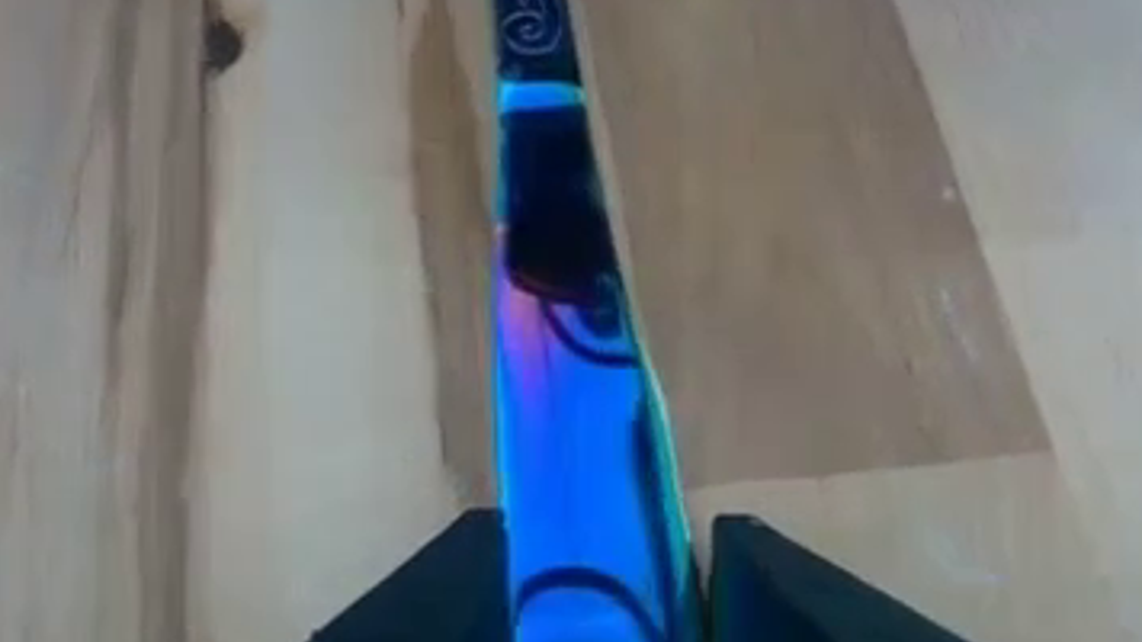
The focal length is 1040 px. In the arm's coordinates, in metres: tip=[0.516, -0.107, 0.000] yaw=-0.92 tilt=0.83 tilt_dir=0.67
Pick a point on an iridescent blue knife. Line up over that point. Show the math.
Iridescent blue knife: at (562, 447)
Spot straight below the gripper: (602, 573)
Error right in the picture ≈ -0.004 m
Error up in the picture ≈ 0.011 m
Picture right, in the arm's axes = (cos(yaw), sin(yaw)) = (cos(-0.92), sin(-0.92)) = (0.606, -0.796)
Picture up, in the arm's axes = (-sin(yaw), cos(yaw)) = (0.796, 0.606)
Move = error right · picture right + error up · picture up = -0.004 · (0.606, -0.796) + 0.011 · (0.796, 0.606) = (0.006, 0.010) m
Goal = tip + move = (0.516, -0.107) + (0.006, 0.010) = (0.522, -0.097) m
Distance to move = √(0.006² + 0.010²) = 0.012 m
Lined up already (within 0.02 m)? 0.012 < 0.02, so yes
